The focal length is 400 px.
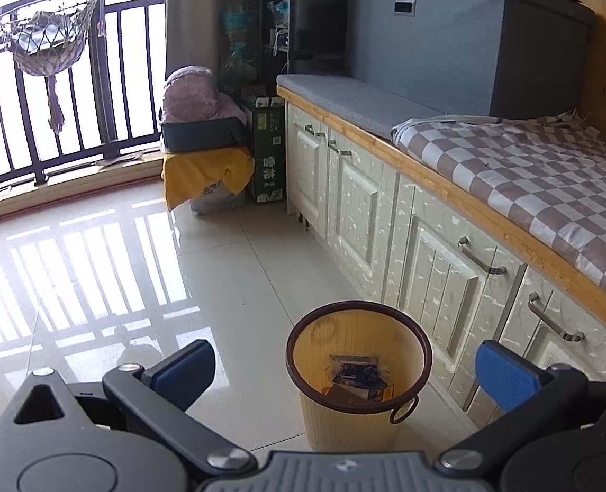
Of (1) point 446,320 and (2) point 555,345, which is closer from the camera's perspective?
(2) point 555,345

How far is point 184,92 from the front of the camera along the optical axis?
4.289ft

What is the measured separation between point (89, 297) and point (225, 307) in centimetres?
48.8

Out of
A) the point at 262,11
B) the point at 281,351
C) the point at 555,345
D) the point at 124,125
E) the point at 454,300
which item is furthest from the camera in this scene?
the point at 124,125

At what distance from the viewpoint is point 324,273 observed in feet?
4.109

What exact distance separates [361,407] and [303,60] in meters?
1.179

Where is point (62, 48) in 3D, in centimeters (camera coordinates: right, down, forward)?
(-78.2, -61.9, 96.6)

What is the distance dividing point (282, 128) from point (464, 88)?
2.721ft

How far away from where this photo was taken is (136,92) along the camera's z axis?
1754mm

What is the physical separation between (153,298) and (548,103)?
1.237 m

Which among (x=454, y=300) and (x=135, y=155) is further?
(x=135, y=155)

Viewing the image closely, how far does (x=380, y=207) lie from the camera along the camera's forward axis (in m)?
0.890

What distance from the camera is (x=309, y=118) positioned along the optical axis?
3.771 feet

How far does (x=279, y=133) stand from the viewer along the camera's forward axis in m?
1.487

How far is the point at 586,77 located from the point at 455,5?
1.366 ft

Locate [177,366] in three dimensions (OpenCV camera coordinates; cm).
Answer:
(-4.1, 3.8, 11.8)

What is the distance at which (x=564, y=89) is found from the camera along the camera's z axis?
77.9cm

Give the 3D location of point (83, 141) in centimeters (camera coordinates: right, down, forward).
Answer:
(-115.2, -53.7, 177.5)

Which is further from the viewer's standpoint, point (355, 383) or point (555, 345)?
point (355, 383)

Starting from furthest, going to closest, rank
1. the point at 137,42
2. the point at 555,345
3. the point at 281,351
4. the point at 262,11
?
the point at 137,42, the point at 262,11, the point at 281,351, the point at 555,345

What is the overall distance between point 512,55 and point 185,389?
2.815 feet

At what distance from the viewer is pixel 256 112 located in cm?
143.1

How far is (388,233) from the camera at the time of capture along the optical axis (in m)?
0.875
